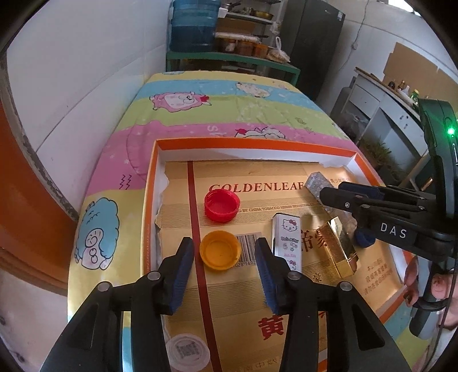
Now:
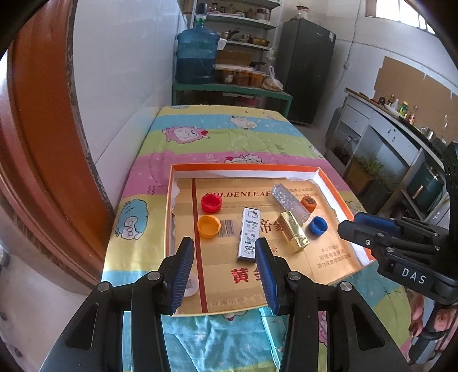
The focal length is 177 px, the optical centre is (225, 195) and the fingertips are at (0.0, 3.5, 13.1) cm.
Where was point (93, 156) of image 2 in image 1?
[30, 139]
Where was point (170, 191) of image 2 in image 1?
[152, 180]
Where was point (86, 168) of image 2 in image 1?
[21, 158]
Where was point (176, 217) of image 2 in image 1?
[163, 231]
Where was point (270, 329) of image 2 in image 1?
out of view
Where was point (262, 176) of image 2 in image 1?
[289, 159]
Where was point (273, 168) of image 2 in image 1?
[301, 148]
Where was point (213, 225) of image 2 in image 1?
[227, 248]
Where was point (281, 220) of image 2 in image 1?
[327, 231]
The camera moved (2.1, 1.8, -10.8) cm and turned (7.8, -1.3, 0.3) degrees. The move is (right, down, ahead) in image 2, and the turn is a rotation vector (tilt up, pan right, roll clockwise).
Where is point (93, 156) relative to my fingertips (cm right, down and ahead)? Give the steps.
Same point in image 1: (30, 139)
Lens distortion: too large to triangulate
Depth by eye ≈ 19.2 cm
Right of the camera ≈ -18.5 cm
Down from the camera ≈ -5.6 cm
From the fingertips = (right, down, depth) − fingertips = (-18.5, -5.6, 19.2) − (0.0, 3.5, 13.1) = (-18.5, -9.1, 6.1) cm
Between the fingers? no
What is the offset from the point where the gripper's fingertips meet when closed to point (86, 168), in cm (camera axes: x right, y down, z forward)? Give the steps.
Same point in image 1: (21, 158)
Lens distortion: too large to triangulate
Depth by eye ≈ 17.8 cm
Right of the camera ≈ -18.4 cm
Down from the camera ≈ -3.7 cm
From the fingertips = (right, down, depth) − fingertips = (-18.4, -3.7, 17.8) − (0.0, 3.5, 13.1) = (-18.4, -7.2, 4.7) cm
Between the fingers? no
